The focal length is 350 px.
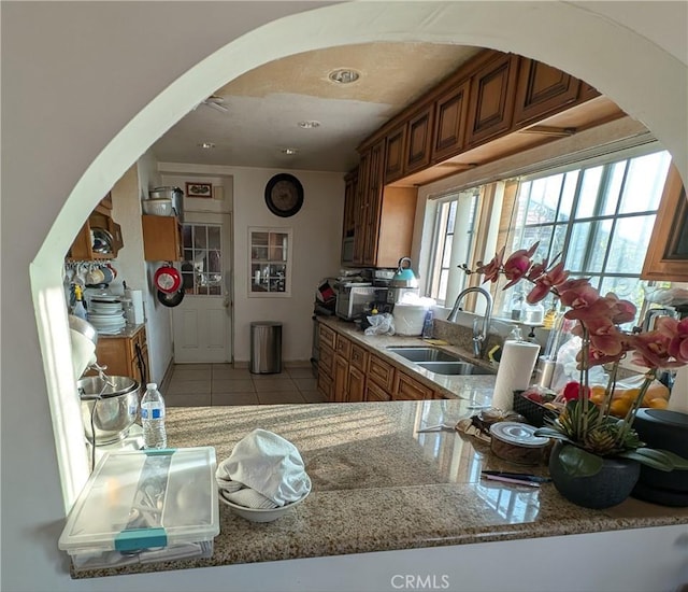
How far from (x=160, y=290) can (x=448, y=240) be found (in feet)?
10.4

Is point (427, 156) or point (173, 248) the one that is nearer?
point (427, 156)

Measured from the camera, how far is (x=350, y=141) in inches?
134

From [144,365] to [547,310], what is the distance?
3264 millimetres

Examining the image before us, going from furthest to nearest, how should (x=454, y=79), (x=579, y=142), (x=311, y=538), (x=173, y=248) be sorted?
(x=173, y=248) → (x=454, y=79) → (x=579, y=142) → (x=311, y=538)

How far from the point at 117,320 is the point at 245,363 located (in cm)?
211

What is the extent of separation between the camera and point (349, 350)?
3.01 meters

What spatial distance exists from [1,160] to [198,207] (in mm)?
4390

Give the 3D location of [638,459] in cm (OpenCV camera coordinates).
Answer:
(67, 37, 79)

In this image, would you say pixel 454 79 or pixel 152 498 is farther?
pixel 454 79

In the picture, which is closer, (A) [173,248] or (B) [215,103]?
(B) [215,103]

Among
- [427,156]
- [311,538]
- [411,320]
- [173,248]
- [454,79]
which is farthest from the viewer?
[173,248]

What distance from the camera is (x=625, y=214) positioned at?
1590mm

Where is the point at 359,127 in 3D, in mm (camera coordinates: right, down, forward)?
(135, -1462, 3010)

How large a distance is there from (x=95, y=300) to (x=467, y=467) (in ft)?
9.92

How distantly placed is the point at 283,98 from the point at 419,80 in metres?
0.94

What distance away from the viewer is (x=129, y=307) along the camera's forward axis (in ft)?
10.1

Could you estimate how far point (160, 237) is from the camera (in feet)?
11.6

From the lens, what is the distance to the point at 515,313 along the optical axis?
2.13m

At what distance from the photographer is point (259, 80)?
2.15 metres

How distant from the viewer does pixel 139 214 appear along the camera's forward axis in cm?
340

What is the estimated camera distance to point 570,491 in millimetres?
845

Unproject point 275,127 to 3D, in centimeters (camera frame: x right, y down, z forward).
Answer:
(-60, -147, 302)
